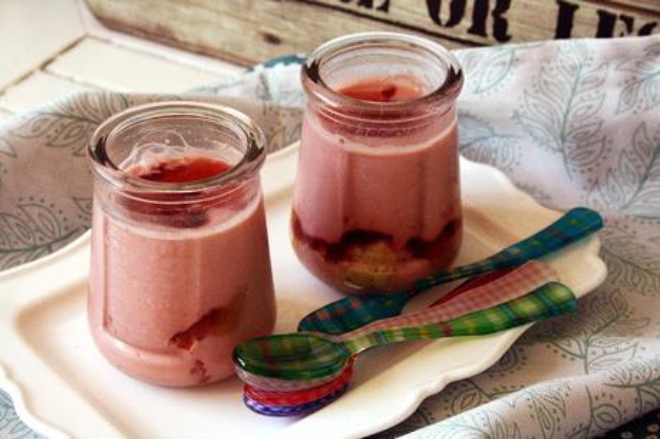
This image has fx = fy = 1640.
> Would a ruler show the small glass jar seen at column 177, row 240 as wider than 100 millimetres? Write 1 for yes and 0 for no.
0
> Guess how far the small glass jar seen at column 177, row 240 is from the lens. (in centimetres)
56.9 centimetres.
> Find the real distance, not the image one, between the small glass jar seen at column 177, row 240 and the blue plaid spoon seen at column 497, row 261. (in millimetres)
146 millimetres.
